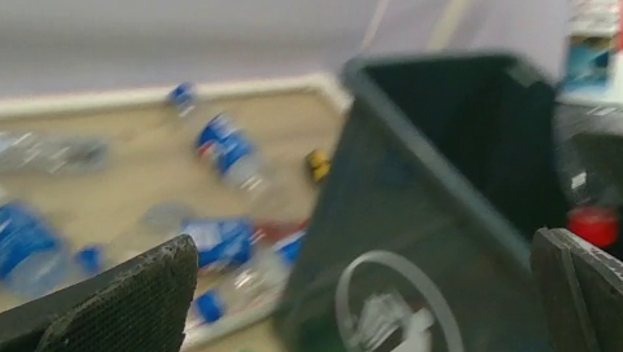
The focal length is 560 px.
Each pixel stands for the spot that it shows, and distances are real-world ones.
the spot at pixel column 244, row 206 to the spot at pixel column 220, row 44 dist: 27.3 centimetres
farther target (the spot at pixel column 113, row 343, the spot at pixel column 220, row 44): the spot at pixel column 220, row 44
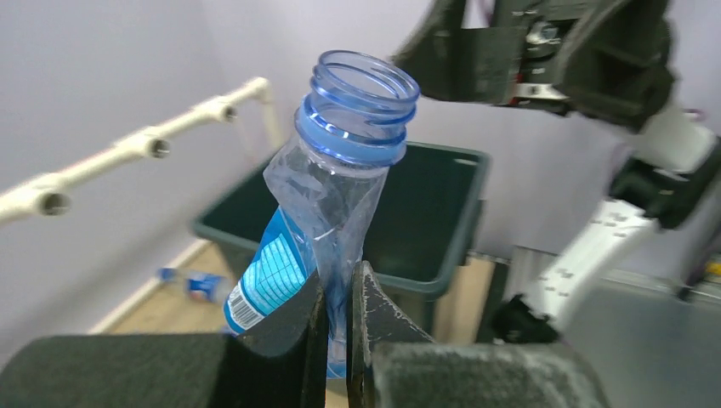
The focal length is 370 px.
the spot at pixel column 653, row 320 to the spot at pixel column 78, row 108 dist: 109.7 centimetres
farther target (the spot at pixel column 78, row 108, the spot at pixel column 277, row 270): the spot at pixel column 78, row 108
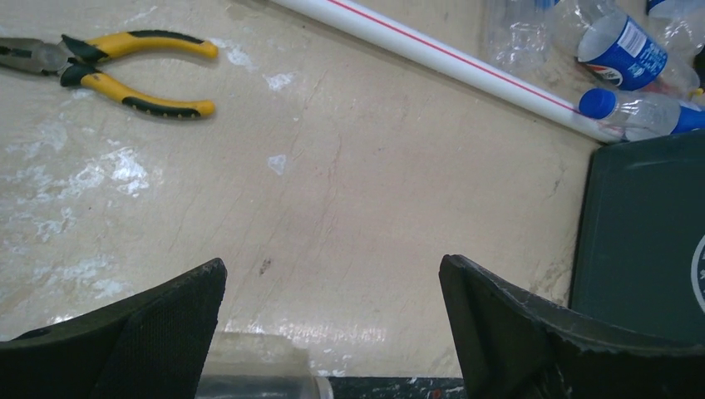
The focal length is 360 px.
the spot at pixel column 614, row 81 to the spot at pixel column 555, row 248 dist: 21.3 centimetres
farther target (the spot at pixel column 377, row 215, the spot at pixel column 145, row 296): the spot at pixel column 377, row 215
